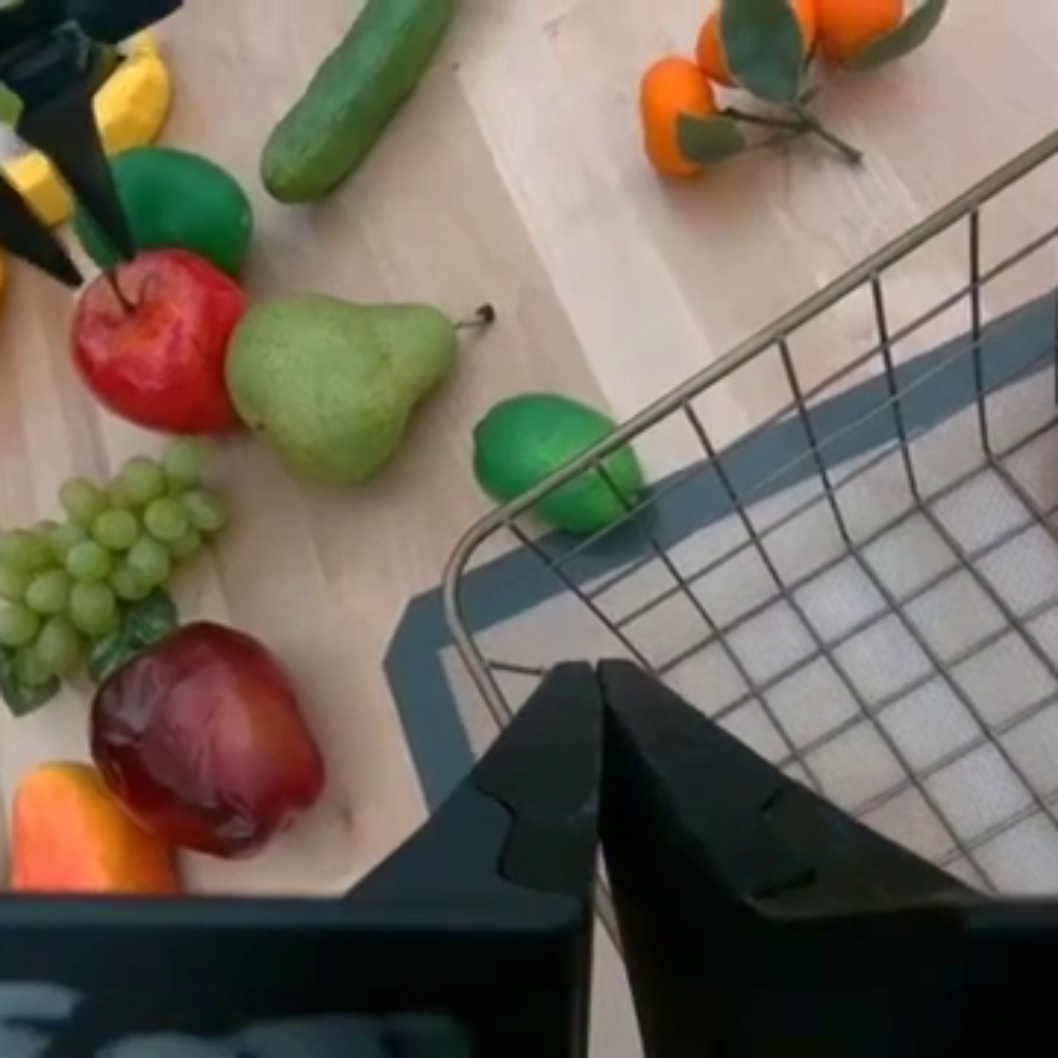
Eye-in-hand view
In a selfie-style mirrored version of this photo, is the red apple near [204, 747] on the right side? Yes
If this photo were printed mirror-reversed across a two-page spread, which page would the red apple be on, right or left? Right
